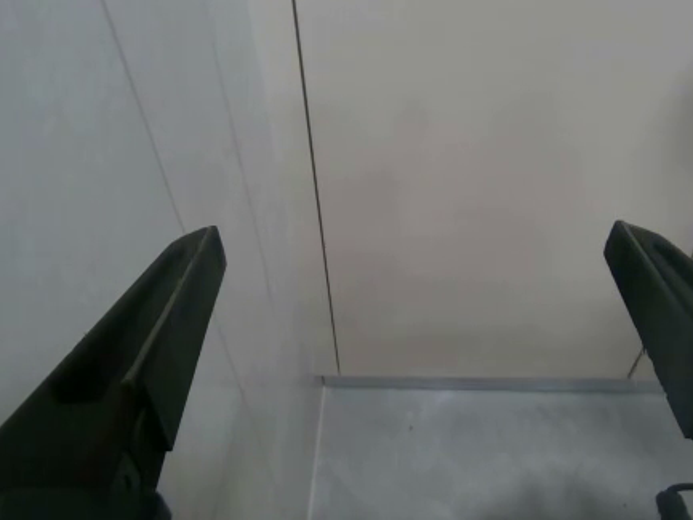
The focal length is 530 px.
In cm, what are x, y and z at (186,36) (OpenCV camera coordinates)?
(-7.7, -10.8, 25.5)

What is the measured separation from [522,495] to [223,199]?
60.9 centimetres

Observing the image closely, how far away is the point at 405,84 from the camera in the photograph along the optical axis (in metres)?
0.41

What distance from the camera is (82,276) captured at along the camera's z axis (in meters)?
0.18

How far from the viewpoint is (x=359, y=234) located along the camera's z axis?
20.67 inches

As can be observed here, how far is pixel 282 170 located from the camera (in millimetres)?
475

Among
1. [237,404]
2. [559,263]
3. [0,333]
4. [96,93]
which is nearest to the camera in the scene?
[0,333]

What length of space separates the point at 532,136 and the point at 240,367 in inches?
11.99

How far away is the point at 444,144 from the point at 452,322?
9.84 inches

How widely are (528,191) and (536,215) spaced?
0.03 m

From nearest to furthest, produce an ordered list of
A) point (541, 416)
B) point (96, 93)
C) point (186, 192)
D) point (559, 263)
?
point (96, 93) < point (186, 192) < point (559, 263) < point (541, 416)

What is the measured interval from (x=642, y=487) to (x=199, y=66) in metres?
0.76

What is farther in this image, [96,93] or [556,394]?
[556,394]

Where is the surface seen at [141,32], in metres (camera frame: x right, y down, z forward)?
(-0.080, -0.090, 0.210)

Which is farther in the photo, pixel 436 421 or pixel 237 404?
pixel 436 421

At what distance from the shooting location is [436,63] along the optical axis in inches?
15.72

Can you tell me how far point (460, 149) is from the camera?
1.483 ft

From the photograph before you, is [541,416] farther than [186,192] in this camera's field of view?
Yes

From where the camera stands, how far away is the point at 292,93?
42.2 cm

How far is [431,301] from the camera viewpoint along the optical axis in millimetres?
596

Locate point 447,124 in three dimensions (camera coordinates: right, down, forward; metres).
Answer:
(0.086, -0.115, 0.435)

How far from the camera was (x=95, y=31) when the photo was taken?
179 mm

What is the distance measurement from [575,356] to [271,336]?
42.5 centimetres
